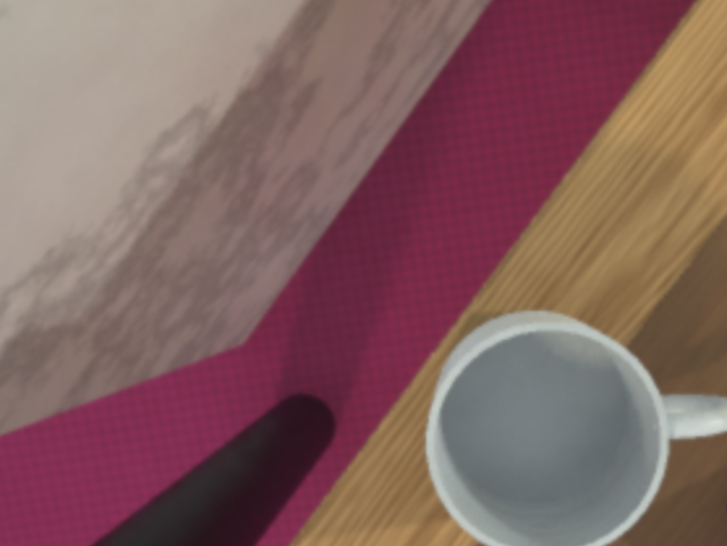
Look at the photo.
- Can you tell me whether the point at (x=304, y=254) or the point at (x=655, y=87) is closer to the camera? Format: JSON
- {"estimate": "point at (x=655, y=87)"}
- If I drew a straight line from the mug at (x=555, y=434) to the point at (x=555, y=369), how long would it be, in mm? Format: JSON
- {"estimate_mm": 30}
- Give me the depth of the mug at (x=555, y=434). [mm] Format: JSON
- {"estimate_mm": 398}
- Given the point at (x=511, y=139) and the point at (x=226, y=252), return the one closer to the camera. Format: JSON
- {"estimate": "point at (x=226, y=252)"}
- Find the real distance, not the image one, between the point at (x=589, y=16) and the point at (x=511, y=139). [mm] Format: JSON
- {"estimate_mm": 184}
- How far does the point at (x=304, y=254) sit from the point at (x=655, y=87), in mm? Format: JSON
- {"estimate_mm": 860}
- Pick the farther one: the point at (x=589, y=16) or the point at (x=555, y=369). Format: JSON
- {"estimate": "point at (x=589, y=16)"}
